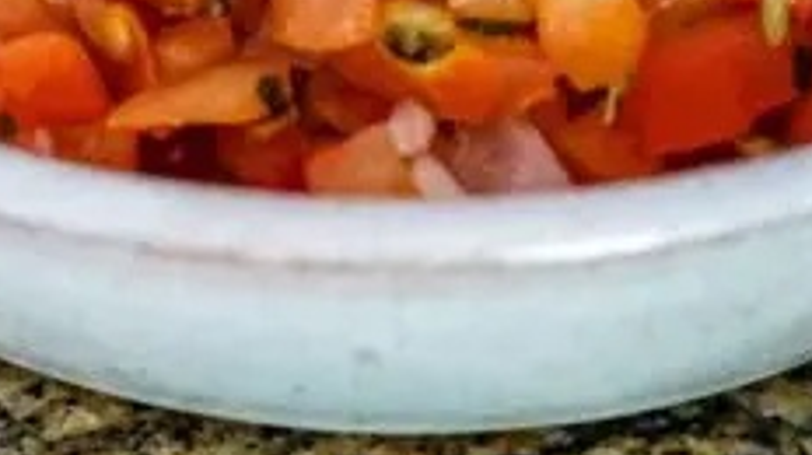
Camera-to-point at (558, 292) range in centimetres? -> About 33 centimetres.
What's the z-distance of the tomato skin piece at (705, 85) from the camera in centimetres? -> Estimated at 36 centimetres.
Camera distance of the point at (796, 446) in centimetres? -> 36 centimetres.
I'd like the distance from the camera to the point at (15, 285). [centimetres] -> Close to 34 centimetres.
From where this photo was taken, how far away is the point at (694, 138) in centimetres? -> Its depth is about 36 centimetres.
